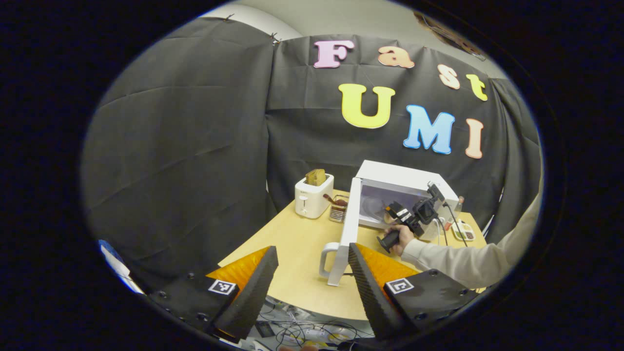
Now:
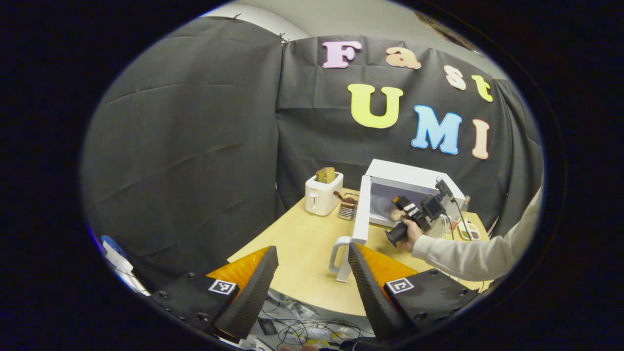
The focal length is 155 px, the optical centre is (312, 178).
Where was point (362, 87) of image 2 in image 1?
[353, 87]
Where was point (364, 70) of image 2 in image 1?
[356, 70]
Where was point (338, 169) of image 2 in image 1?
[328, 171]
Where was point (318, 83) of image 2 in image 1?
[309, 83]
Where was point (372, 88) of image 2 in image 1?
[364, 88]
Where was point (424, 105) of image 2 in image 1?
[417, 105]
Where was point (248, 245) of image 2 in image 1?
[240, 248]
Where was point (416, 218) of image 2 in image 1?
[408, 223]
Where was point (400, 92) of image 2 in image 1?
[392, 92]
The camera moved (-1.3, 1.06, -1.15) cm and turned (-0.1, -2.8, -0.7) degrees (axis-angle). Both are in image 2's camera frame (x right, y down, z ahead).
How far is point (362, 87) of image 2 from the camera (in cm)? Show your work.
Same point in image 1: (353, 87)
Lens distortion: too large to triangulate
Depth ~ 82.7 cm
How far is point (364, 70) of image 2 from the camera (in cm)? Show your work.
Same point in image 1: (356, 70)
Lens distortion: too large to triangulate
Depth ~ 78.0 cm
